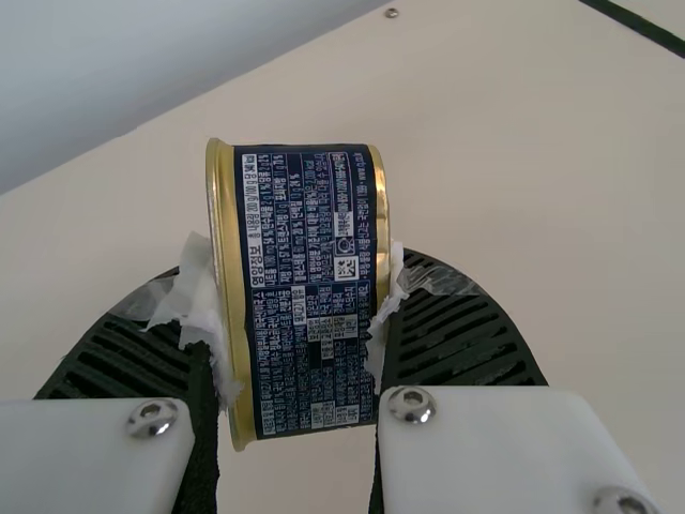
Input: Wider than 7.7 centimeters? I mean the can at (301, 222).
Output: No
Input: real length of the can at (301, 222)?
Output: 7.9 centimeters
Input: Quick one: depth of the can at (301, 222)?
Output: 10.7 centimeters
